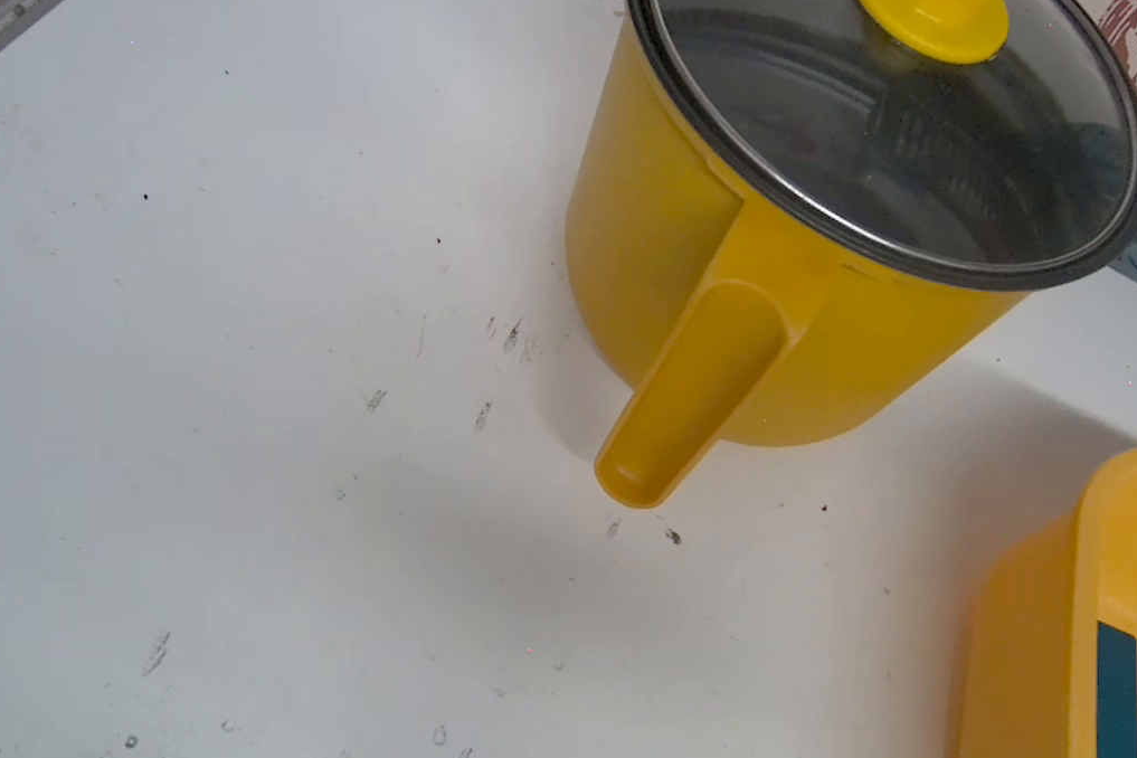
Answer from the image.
- Which side edge, left or right, would the handle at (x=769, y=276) leave the frame through if it took the longest horizontal path out?
(A) left
(B) right
- A
- Were the photo reflected across its horizontal midline, where would the handle end up, left or right?
(A) right
(B) left
- A
